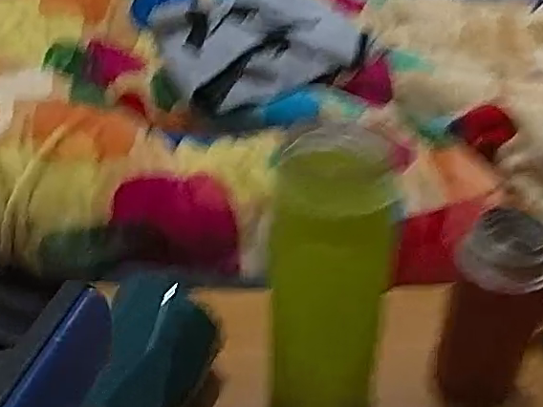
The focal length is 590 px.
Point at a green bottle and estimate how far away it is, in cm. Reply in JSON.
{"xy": [337, 198], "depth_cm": 25.7}
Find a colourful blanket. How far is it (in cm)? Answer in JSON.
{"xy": [51, 125], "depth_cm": 58.3}
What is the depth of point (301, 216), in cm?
25.5
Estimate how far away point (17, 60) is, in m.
0.814
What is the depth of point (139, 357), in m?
0.278
